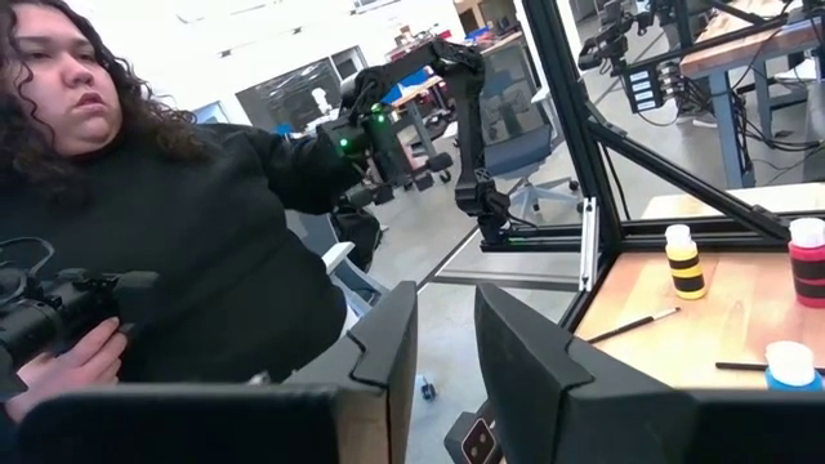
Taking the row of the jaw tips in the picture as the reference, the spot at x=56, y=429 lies below it.
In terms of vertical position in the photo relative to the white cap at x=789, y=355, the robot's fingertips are further up.
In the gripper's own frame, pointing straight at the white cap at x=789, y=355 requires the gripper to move down.
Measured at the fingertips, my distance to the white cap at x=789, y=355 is 14.4 inches.
